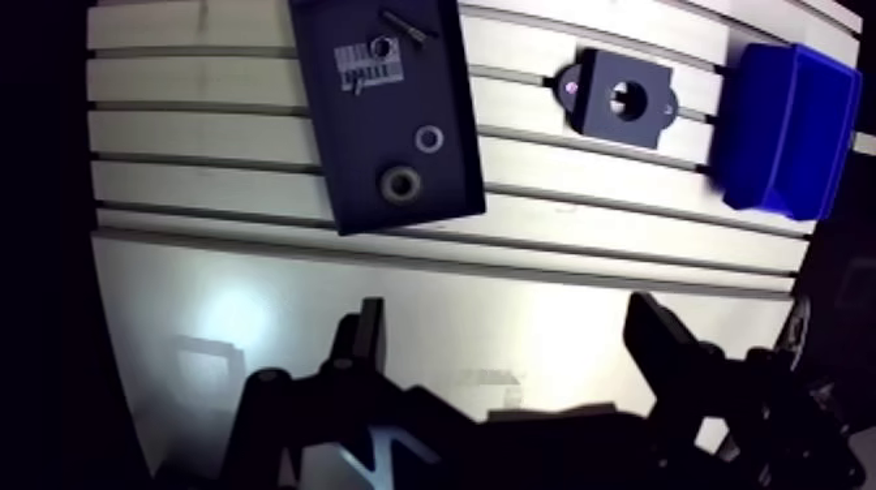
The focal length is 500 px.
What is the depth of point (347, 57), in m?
0.378
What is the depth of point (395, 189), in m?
0.422
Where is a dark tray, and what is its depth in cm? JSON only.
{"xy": [383, 116], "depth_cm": 40.0}
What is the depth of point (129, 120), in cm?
39.4
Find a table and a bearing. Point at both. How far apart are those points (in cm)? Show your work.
Table: at (196, 142), depth ~ 40.7 cm
Bearing: at (402, 184), depth ~ 42.2 cm
Offset in the image plane ~ 18.8 cm
Depth offset = 42.2 - 40.7 = 1.5 cm
Total distance = sqrt(offset in the image plane**2 + depth offset**2) = sqrt(18.8**2 + 1.5**2) = 18.9 cm
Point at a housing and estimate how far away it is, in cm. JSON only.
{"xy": [622, 102], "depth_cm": 40.4}
